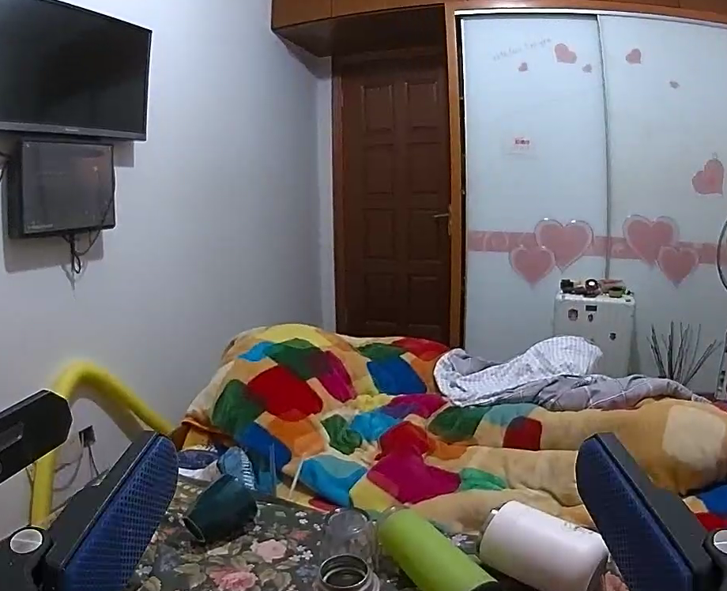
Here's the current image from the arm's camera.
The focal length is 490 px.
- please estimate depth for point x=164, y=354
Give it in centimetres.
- 189cm
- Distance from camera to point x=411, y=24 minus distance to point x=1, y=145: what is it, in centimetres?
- 136cm
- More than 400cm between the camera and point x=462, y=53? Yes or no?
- no
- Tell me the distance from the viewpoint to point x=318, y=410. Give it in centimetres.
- 107cm
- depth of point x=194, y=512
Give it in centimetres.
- 57cm
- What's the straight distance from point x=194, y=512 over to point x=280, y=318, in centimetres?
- 229cm
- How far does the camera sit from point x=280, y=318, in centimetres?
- 284cm
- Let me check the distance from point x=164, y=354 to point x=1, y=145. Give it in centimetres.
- 107cm
